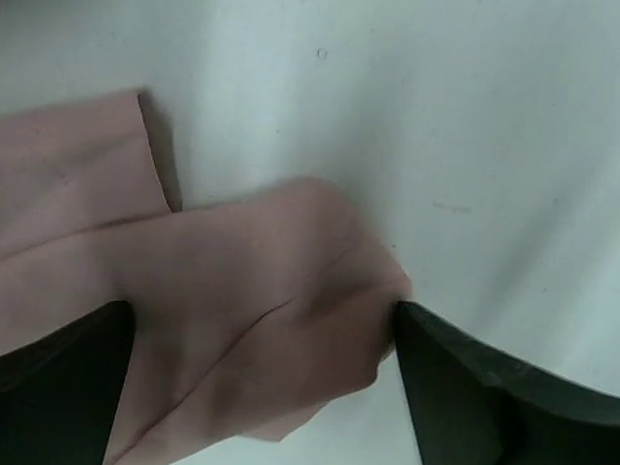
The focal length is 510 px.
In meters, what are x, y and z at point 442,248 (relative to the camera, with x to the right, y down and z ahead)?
(0.037, 0.004, 0.145)

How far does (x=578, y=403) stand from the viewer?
0.249 ft

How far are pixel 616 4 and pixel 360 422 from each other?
0.152 m

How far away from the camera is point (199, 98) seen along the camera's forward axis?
123 millimetres

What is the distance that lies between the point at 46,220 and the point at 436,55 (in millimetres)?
109

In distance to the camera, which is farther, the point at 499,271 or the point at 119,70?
the point at 499,271

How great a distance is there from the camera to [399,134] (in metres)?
0.127

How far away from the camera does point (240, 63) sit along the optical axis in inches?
4.65

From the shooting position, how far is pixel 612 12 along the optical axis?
110 mm

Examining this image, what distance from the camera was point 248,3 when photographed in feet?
0.364

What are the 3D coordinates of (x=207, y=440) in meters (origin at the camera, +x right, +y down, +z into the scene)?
(-0.034, 0.069, 0.163)

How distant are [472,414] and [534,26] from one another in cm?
8.1

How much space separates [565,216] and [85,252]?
5.15 inches

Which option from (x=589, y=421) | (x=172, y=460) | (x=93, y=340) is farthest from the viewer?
(x=172, y=460)

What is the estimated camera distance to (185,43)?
0.381 ft

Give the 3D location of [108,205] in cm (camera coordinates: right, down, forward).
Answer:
(-5.5, -0.8, 13.8)

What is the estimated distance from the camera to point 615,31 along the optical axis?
0.367 feet

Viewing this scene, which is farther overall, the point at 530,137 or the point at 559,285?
the point at 559,285

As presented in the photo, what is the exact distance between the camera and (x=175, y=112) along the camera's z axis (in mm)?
125

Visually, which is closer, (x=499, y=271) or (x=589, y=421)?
(x=589, y=421)

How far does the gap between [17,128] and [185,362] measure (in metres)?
0.082

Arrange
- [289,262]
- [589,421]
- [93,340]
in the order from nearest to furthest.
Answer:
[589,421]
[93,340]
[289,262]

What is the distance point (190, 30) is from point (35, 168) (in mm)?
56
